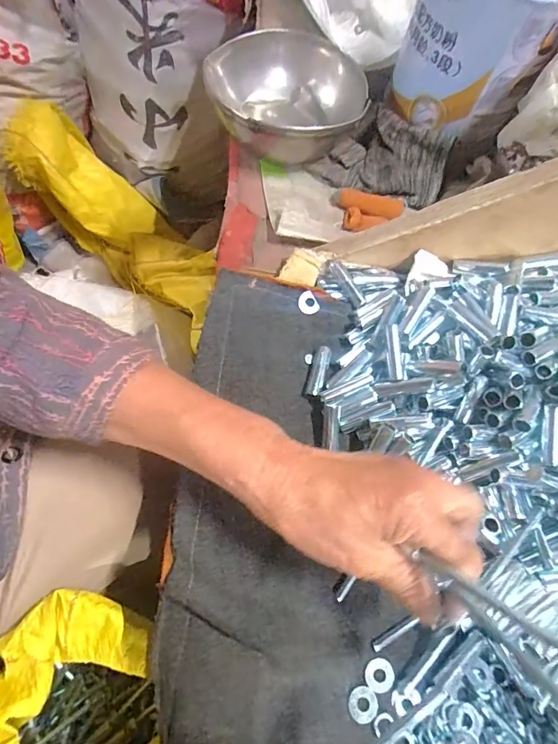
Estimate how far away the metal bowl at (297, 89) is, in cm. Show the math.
Edges: (205, 89), (368, 89)
Physical size ≈ 15.7 cm
Size in the image = 368 − 205 = 163 px
Focal length ≈ 430 px
Distance = focal length × physical size / size in the image = 430 × 15.7 / 163 = 41.4 cm
